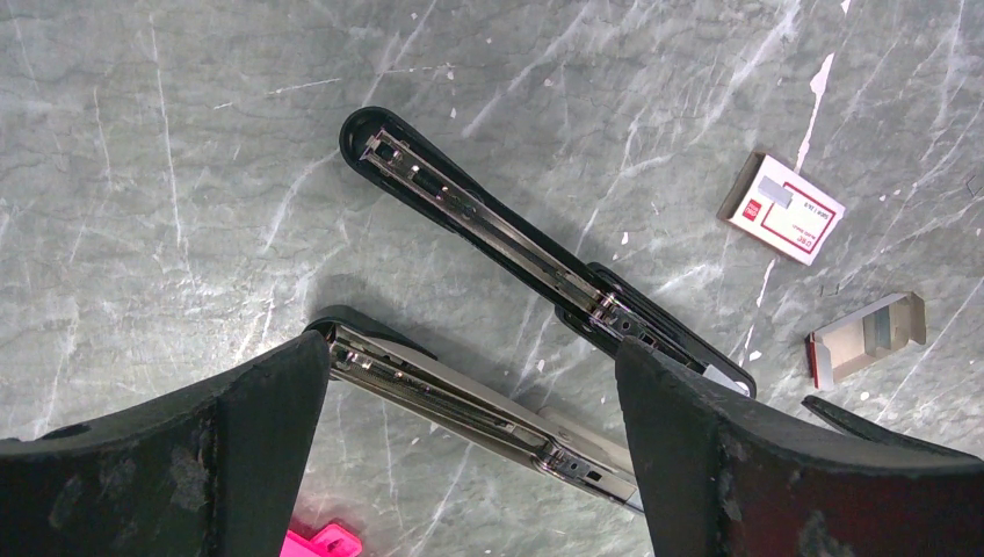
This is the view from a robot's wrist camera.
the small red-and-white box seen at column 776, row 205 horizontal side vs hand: right
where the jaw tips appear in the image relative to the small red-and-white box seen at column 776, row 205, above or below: below
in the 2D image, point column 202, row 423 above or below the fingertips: below
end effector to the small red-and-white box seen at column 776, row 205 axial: 124 mm
